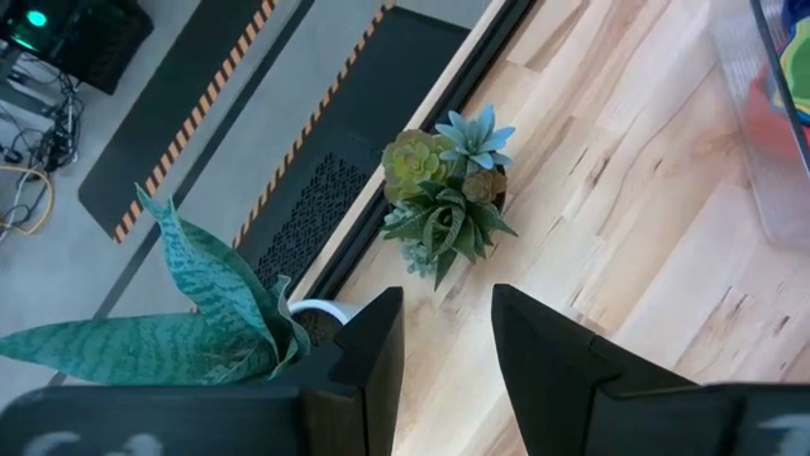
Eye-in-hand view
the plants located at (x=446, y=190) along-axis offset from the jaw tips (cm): 18.1
